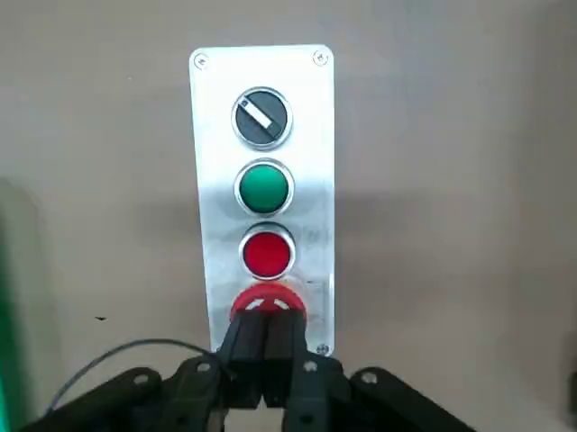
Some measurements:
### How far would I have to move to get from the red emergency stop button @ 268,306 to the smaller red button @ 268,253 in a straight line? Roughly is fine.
About 0.03 m

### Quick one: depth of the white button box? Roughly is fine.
About 0.18 m

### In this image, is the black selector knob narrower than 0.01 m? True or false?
False

